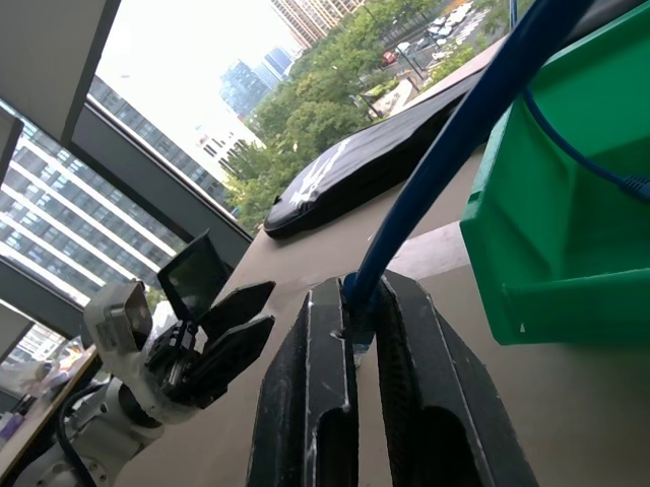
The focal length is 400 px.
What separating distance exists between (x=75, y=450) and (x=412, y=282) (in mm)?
342

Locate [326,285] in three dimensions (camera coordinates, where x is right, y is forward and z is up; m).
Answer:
(0.002, 0.088, -0.009)

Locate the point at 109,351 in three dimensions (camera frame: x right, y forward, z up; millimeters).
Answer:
(-157, 297, -81)

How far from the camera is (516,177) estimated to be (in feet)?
0.71

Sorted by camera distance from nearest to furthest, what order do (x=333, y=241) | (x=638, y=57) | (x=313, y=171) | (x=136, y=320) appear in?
(x=638, y=57)
(x=136, y=320)
(x=333, y=241)
(x=313, y=171)

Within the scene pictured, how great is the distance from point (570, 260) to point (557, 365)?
0.224 feet

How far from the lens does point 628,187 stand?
211mm

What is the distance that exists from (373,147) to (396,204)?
516mm

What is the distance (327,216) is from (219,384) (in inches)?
13.07

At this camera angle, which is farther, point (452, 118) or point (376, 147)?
point (376, 147)

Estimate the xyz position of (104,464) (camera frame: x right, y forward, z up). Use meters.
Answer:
(-0.171, 0.316, -0.176)

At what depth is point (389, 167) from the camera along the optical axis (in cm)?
51.4

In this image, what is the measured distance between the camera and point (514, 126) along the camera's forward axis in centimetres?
22.8

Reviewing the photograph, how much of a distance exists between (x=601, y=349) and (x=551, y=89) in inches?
6.76

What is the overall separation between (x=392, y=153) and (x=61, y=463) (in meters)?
0.45

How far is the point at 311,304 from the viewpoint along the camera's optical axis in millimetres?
80

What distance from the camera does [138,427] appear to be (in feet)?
1.05

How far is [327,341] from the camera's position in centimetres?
7.0

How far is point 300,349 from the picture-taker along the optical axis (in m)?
0.07

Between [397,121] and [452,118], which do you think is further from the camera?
[397,121]

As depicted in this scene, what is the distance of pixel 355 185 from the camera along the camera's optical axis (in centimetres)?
54.1

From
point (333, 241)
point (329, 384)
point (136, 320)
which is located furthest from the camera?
point (333, 241)
